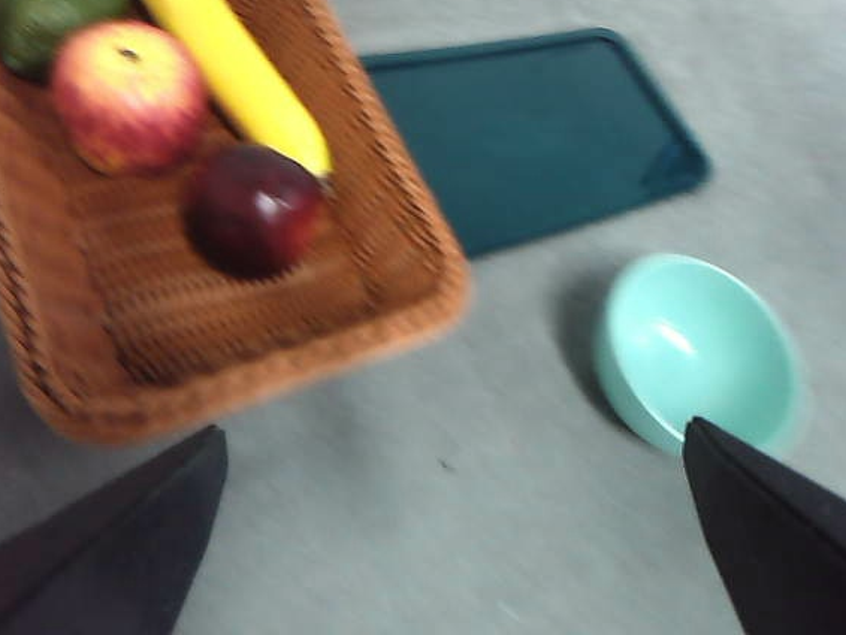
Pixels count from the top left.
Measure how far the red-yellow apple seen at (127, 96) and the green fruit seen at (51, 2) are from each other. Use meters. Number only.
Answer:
0.077
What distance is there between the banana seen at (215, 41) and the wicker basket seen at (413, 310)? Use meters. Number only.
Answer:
0.182
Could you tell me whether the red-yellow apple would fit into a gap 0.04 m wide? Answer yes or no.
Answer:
No.
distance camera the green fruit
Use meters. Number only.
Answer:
0.335
